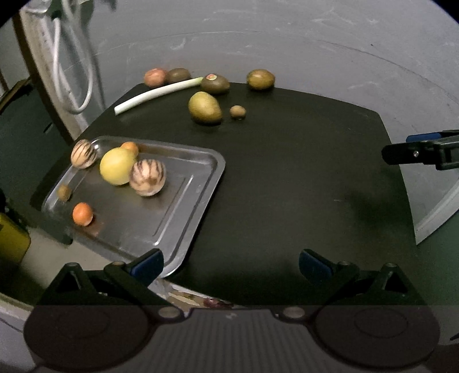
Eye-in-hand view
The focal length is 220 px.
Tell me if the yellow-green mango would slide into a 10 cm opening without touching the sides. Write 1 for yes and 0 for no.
1
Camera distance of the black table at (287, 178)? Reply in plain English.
Depth: 30.7 cm.
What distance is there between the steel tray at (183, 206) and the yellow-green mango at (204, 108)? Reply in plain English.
Roughly 18.6 cm.
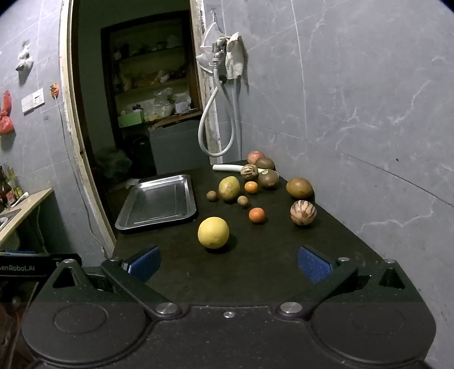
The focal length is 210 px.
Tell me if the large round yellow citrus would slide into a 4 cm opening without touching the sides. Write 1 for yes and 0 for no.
0
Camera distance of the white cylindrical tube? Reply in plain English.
Depth: 75.6 cm.
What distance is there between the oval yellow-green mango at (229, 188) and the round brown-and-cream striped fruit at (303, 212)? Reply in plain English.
Roughly 20.6 cm.
